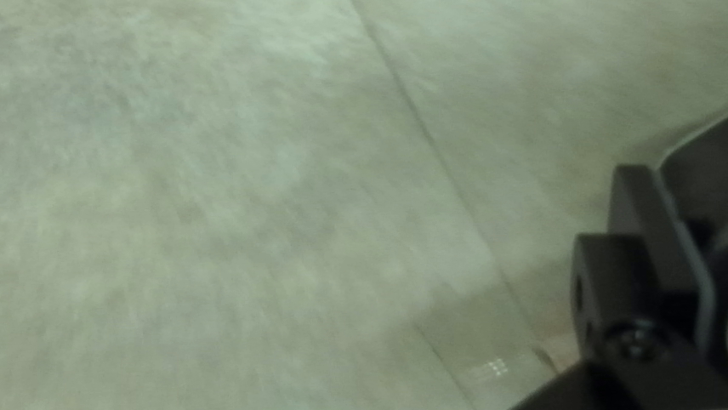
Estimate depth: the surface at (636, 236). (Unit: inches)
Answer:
Roughly 5.5 inches.
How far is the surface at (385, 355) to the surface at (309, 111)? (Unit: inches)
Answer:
Approximately 2.8 inches.
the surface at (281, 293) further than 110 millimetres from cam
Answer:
yes
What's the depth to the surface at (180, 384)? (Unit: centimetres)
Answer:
The surface at (180, 384) sits about 23.5 centimetres away.
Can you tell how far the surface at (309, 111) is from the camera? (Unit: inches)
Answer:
About 7.4 inches from the camera.
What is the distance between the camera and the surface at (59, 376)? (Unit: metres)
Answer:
Around 0.234 metres.
